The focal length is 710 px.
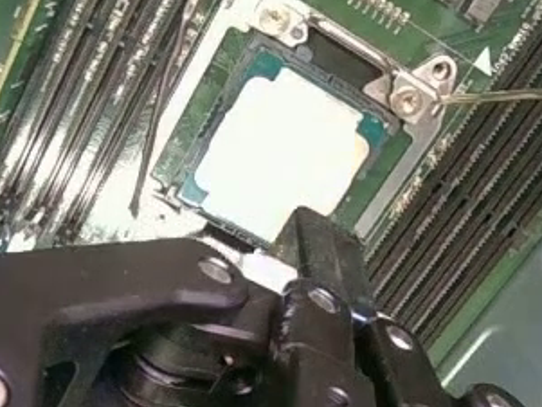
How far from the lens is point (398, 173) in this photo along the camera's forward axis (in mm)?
233

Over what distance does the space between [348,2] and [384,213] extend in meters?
0.07

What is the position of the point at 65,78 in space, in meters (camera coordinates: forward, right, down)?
(0.217, -0.061, -0.037)

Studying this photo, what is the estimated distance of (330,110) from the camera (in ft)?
0.72

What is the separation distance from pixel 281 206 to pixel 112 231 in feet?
0.19

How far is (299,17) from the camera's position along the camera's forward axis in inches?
8.41

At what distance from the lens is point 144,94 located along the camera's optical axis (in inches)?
8.71

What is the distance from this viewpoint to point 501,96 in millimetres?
224

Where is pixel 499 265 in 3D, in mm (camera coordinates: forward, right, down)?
(247, 79, 22)

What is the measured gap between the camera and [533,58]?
0.719 ft

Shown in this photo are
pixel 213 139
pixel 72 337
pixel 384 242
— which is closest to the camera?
pixel 72 337

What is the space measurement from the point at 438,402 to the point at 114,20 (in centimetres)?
14.9

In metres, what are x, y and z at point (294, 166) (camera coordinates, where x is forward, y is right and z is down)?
(0.223, 0.007, -0.011)

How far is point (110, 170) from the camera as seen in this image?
0.750 ft

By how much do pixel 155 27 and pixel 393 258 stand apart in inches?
4.16

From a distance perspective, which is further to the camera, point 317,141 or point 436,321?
point 436,321

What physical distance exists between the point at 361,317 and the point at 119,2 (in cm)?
12.7

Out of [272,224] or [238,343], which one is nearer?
[238,343]

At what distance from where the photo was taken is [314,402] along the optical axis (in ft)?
0.28

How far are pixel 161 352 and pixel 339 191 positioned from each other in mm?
128

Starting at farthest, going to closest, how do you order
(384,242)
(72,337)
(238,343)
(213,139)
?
(384,242), (213,139), (238,343), (72,337)

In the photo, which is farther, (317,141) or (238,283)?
(317,141)

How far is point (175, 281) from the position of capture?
103 millimetres
